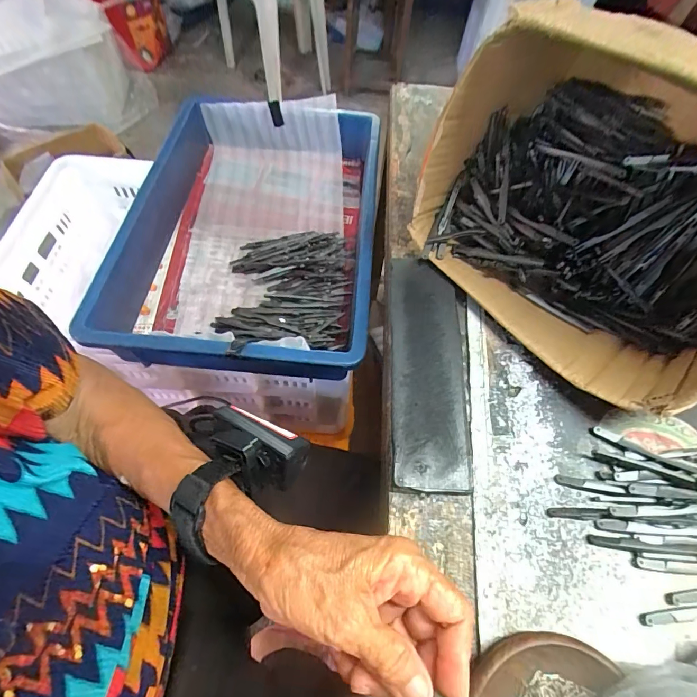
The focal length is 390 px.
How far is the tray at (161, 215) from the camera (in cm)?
49.8
